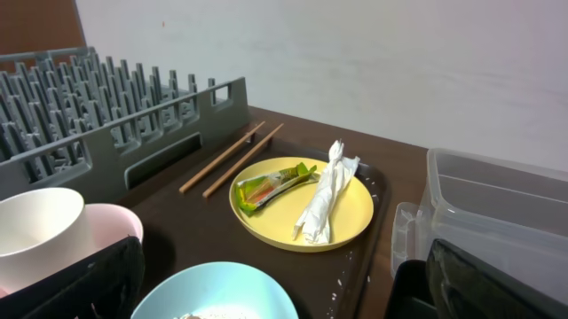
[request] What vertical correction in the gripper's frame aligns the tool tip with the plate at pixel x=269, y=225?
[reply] 14.4 cm down
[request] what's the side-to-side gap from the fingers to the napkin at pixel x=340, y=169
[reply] 8.2 cm to the right
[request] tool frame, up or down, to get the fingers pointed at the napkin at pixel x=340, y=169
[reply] down
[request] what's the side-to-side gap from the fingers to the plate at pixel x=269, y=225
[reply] 1.6 cm to the left
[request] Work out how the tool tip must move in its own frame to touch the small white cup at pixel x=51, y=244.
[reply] 16.2 cm to the left, 6.7 cm down, 8.4 cm forward
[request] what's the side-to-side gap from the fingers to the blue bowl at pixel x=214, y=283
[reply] 5.6 cm to the left
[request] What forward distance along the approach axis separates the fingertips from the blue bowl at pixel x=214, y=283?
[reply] 10.1 cm
